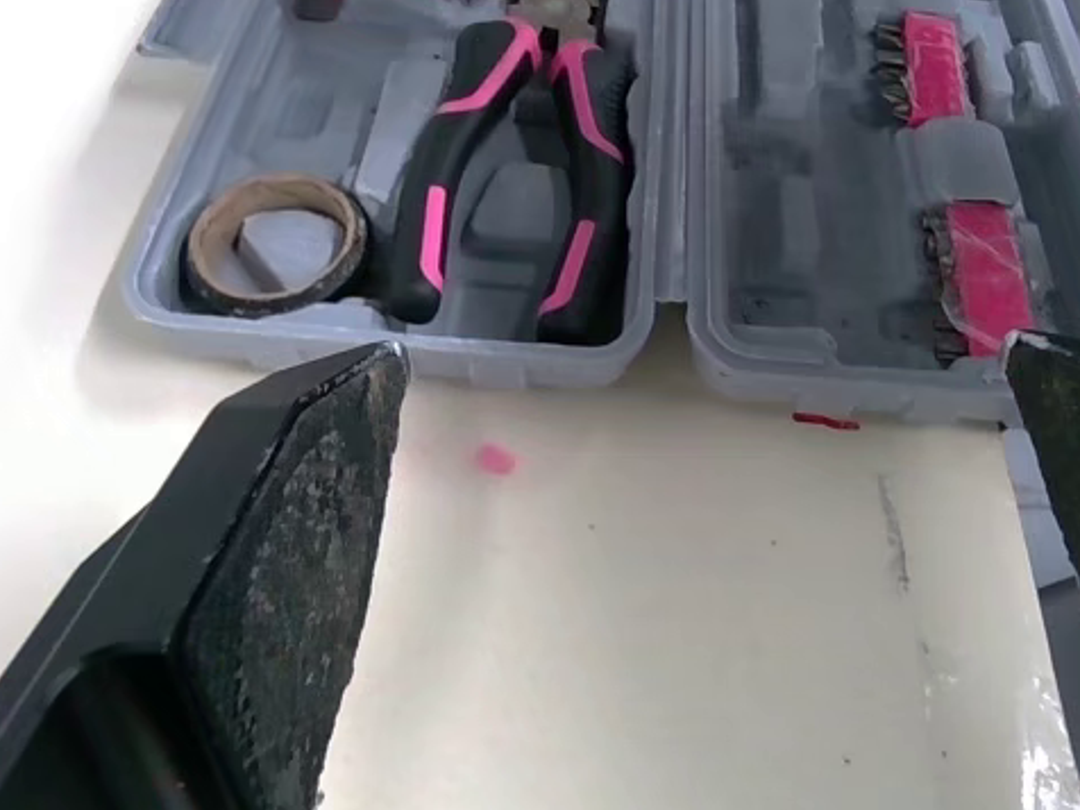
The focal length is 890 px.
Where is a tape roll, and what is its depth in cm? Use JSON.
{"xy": [212, 234], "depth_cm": 21.6}
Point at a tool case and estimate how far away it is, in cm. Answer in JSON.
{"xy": [783, 193], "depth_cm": 24.5}
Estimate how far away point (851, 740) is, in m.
0.178
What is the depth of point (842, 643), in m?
0.188
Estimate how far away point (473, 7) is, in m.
0.271
